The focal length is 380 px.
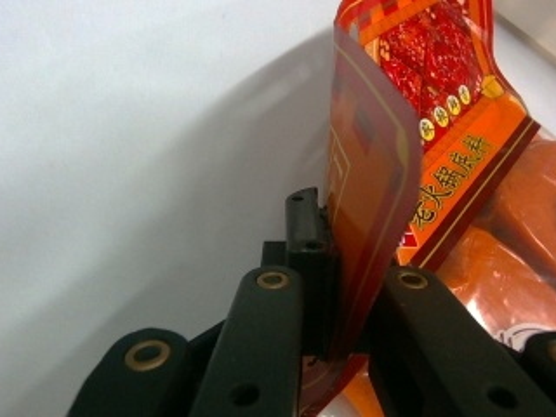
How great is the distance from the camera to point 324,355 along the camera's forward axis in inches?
3.27

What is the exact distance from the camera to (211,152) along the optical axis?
0.13 m

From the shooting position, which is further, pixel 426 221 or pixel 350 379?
pixel 426 221

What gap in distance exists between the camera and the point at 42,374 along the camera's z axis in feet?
0.29

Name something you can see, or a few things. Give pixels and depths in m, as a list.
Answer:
- red packet (428,52): 0.143 m
- orange pack (542,235): 0.122 m

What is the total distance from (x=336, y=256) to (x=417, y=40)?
0.10m

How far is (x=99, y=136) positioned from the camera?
118 millimetres

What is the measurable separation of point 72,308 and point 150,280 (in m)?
0.02

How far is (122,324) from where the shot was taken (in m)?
0.10

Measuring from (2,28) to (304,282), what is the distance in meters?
0.13

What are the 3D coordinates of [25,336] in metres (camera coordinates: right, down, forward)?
(-0.060, 0.030, 0.090)

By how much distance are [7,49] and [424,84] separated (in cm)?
14.2

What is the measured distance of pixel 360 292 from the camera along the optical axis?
0.07 metres

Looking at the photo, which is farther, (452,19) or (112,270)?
(452,19)

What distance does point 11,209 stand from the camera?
102 millimetres

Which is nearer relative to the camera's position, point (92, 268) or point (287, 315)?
point (287, 315)

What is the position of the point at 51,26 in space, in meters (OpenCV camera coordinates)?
(-0.078, -0.063, 0.131)

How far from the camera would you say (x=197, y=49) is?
145mm
